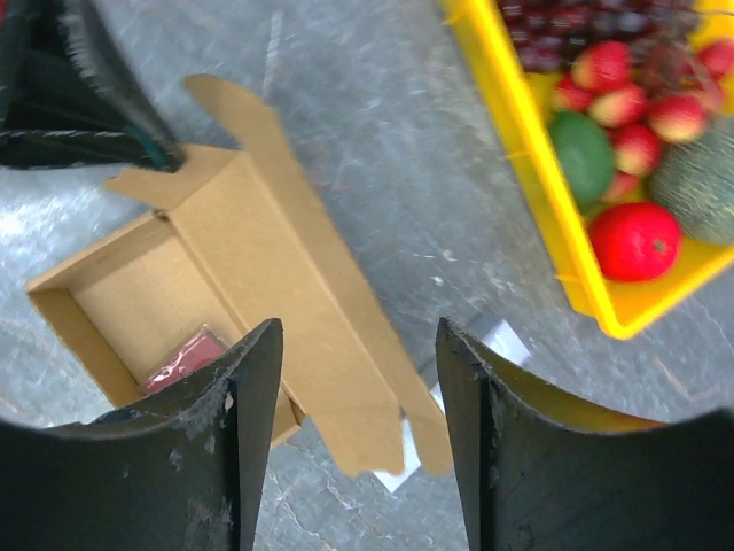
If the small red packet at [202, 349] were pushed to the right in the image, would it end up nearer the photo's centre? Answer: Yes
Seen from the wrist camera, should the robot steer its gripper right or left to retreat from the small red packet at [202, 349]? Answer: Right
